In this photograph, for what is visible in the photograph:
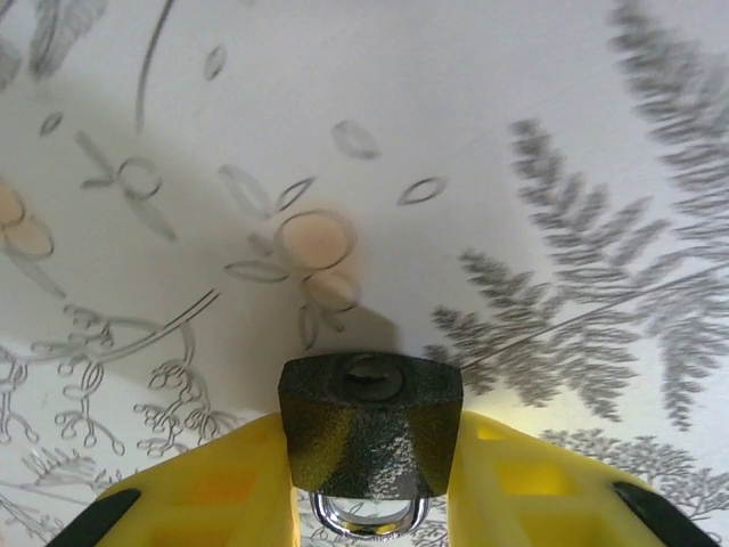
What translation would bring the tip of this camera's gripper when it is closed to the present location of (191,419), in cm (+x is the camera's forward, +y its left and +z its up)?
(0.8, 4.3, 0.1)

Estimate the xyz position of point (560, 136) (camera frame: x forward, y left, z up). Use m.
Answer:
(0.061, -0.026, 0.019)

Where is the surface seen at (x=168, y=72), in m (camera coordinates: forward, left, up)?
(0.063, 0.029, 0.029)

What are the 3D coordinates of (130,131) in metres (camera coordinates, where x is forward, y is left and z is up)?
(0.068, 0.037, 0.022)

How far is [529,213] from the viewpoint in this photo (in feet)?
0.219

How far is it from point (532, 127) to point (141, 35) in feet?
0.181

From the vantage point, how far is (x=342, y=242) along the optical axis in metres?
0.073

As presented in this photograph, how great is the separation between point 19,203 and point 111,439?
0.063m

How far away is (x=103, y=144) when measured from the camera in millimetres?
70

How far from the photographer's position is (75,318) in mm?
90

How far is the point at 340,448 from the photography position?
78 mm

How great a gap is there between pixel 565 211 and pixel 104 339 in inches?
3.61

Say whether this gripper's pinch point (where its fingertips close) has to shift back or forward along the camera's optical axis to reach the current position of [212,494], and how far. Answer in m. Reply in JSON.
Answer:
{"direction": "back", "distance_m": 0.020}

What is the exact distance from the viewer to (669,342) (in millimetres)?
75

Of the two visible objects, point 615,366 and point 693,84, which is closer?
point 693,84

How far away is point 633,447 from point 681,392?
1.6cm

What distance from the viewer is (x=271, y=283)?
0.260ft

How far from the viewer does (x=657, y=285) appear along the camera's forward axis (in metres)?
0.070

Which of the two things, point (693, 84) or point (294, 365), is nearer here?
point (693, 84)

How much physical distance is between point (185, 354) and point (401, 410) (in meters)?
0.047

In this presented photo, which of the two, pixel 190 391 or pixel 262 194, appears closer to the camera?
pixel 262 194

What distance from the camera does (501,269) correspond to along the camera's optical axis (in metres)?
0.072

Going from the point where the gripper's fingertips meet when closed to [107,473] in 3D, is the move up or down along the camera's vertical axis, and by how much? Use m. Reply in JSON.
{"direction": "down", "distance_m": 0.019}

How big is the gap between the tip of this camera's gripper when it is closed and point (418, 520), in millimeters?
20

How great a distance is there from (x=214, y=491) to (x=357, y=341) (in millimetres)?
35
